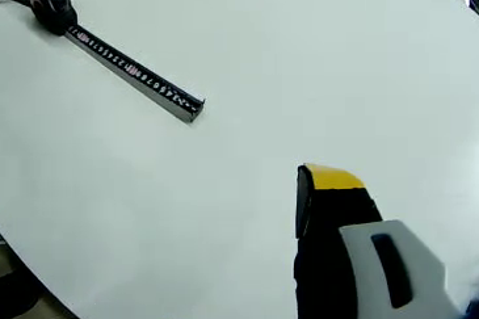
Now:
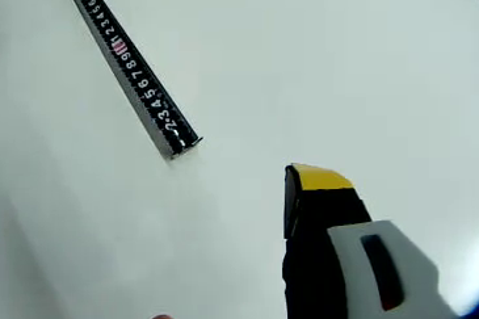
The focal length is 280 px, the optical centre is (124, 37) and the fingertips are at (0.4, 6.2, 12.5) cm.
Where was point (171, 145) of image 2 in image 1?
[189, 112]
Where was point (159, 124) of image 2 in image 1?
[176, 103]
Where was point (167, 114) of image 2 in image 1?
[178, 97]
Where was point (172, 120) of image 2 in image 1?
[182, 98]
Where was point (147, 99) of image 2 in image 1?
[163, 92]
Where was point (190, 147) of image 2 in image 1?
[200, 109]
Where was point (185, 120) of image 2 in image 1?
[190, 95]
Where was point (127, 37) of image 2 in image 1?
[134, 61]
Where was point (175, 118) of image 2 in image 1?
[184, 97]
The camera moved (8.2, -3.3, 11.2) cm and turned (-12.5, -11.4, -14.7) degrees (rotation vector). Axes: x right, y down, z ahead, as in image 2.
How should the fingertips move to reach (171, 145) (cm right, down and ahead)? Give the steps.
In image 1: (189, 112)
Lens distortion: small
Without the rotation = (189, 112) rotated by (12.5, 11.4, 14.7) degrees = (232, 74)
Disparity in y = 74 − 145 = -71 px
Pixels from centre = 74 − 37 = 37 px
Depth = (focal length × move down − pixels from centre × move ahead) / disparity = (280 × (-3.3) − 37 × 11.2) / (-71) = (-924 − 414.4) / (-71) = -1338.4 / (-71) = 18.9 cm
Right of the camera ≈ 3.4 cm
Down from the camera ≈ 7.8 cm
From the fingertips = (right, down, depth) − fingertips = (3.4, 7.8, 18.9) − (0.4, 6.2, 12.5) = (3.0, 1.6, 6.4) cm
Between the fingers? no
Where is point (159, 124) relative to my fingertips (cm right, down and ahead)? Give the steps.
In image 1: (176, 103)
Lens distortion: small
Without the rotation = (176, 103) rotated by (12.5, 11.4, 14.7) degrees = (222, 61)
Disparity in x = 222 − 159 = 63 px
Pixels from centre = 222 − 124 = 98 px
Depth = (focal length × move right − pixels from centre × move ahead) / disparity = (280 × 8.2 − 98 × 11.2) / 63 = (2296 − 1097.6) / 63 = 1198.4 / 63 = 19.0 cm
Right of the camera ≈ 2.4 cm
Down from the camera ≈ 6.1 cm
From the fingertips = (right, down, depth) − fingertips = (2.4, 6.1, 19.0) − (0.4, 6.2, 12.5) = (2.0, -0.1, 6.5) cm
Between the fingers? no
